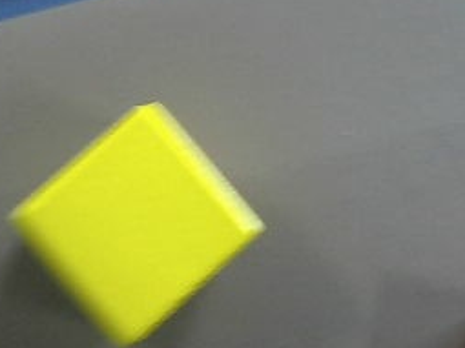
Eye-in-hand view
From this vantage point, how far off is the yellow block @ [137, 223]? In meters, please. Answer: 0.240 meters
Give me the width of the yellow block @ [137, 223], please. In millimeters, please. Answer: 55 millimeters
